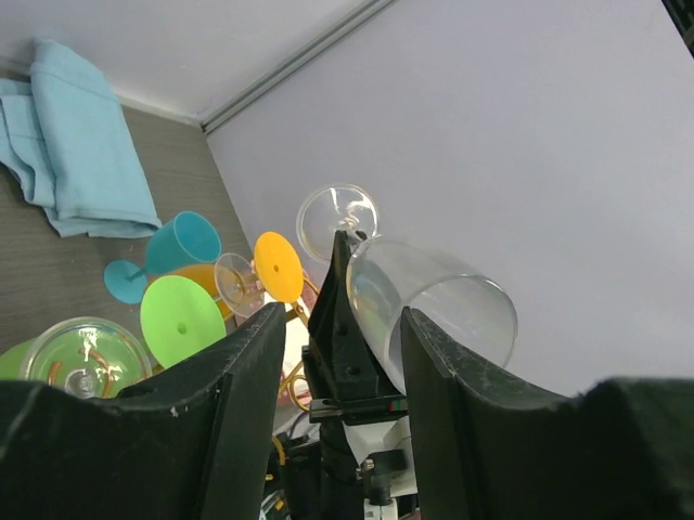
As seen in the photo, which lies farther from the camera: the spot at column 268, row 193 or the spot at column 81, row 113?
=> I'd go with the spot at column 268, row 193.
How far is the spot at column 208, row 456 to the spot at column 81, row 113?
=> The distance is about 749 mm.
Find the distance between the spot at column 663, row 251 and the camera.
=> Around 751 mm.
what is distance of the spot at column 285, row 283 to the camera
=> The depth is 431 mm.
